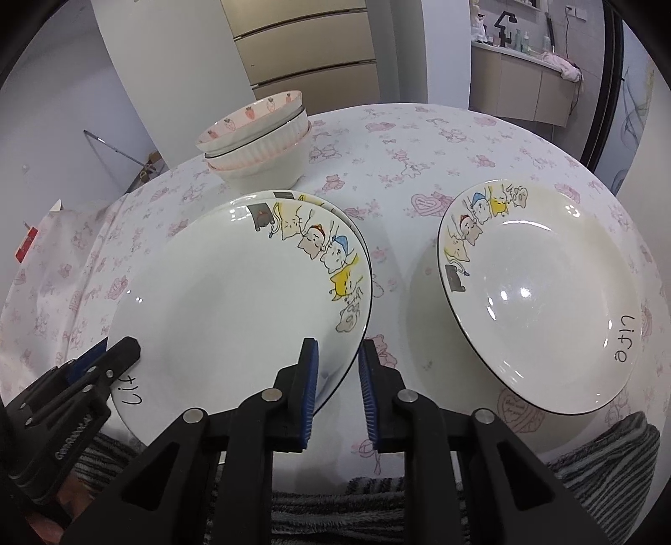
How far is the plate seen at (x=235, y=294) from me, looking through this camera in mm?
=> 186 millimetres
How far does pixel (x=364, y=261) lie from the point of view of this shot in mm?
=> 145 millimetres
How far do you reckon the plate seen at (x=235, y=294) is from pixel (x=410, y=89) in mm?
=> 1497 millimetres
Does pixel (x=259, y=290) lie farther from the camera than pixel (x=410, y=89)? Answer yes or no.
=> No
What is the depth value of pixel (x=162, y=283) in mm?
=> 188 millimetres
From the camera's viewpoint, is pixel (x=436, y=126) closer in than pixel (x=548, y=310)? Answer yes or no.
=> No
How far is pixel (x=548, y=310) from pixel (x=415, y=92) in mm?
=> 1407 millimetres
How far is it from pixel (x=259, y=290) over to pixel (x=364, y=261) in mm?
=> 83 millimetres
